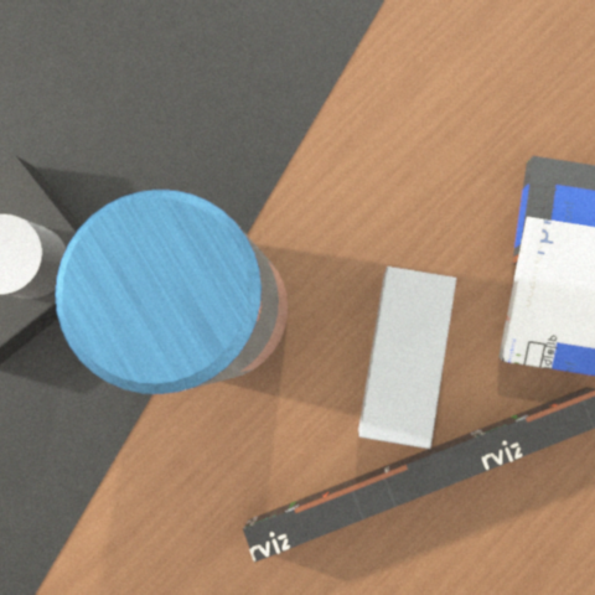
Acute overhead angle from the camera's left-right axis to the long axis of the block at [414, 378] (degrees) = 80
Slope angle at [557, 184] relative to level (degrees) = 0
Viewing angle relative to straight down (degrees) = 6
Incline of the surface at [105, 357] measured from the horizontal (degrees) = 0
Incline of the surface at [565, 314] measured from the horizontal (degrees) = 14
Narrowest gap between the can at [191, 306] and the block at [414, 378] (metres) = 0.046
